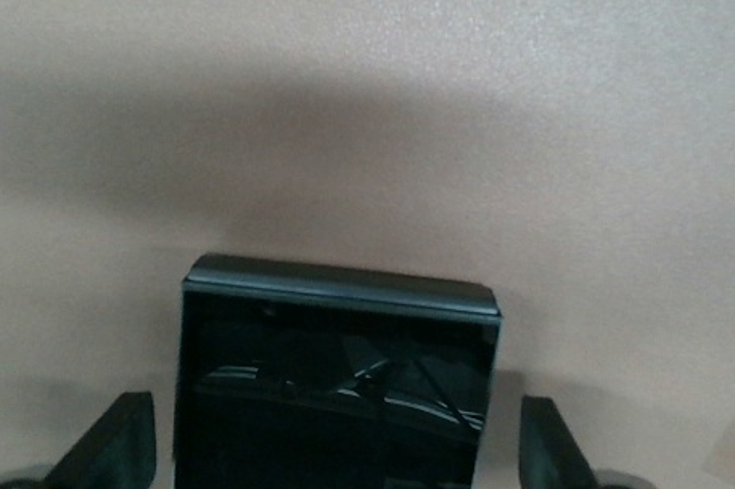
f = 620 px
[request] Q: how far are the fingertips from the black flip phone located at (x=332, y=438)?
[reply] 2.5 centimeters
